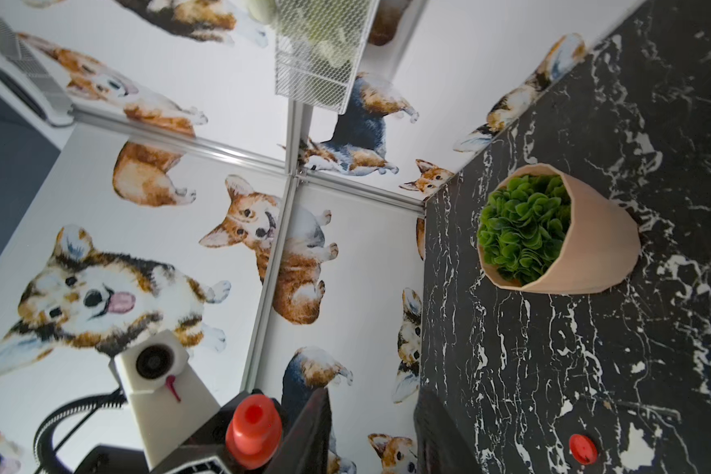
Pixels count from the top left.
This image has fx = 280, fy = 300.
Seen through the back of a slide of this image, which side holds the potted green plant, right or left?
[A] left
[B] right
Answer: A
If you slide a sheet of paper up over the printed photo from its bottom edge, which of the round red cap @ [582, 446] or the potted green plant gets hidden first?
[A] the round red cap
[B] the potted green plant
Answer: A
Rejecting the object shown lower in the frame, which of the potted green plant or the round red cap @ [582, 446] would be chosen?
[A] the round red cap
[B] the potted green plant
Answer: B
